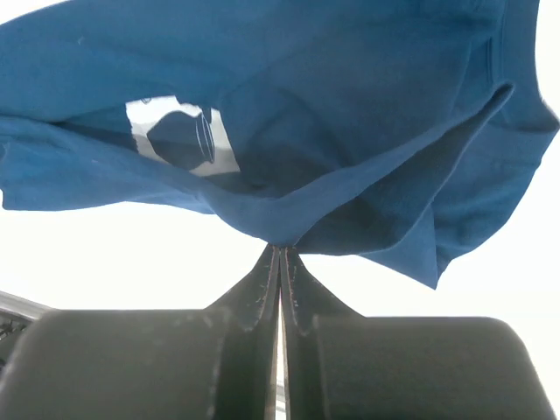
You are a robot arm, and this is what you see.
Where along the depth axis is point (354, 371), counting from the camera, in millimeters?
29mm

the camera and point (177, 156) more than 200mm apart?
Yes

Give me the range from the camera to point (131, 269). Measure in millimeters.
461mm

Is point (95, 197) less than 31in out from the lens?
Yes

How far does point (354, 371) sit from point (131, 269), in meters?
0.488m

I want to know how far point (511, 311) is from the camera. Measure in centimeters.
31.2cm

